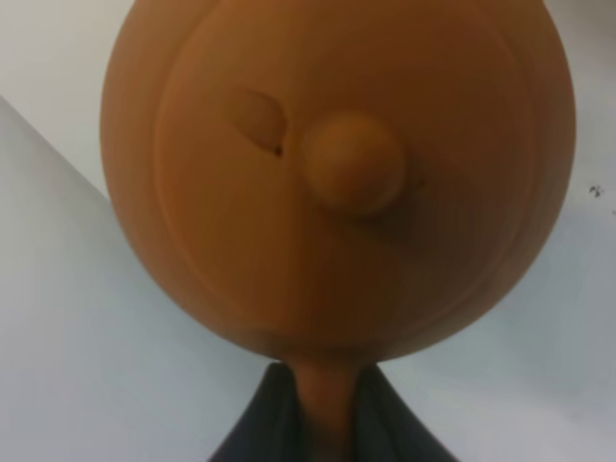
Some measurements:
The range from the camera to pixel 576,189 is 18.8 cm.
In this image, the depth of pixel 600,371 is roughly 22.0 cm.
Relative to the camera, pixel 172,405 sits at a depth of 34.8 cm.
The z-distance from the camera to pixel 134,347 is 34.6 cm.
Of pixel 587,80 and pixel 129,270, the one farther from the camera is pixel 129,270.
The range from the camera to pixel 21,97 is 32.7 cm.
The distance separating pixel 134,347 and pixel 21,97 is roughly 15.5 cm.
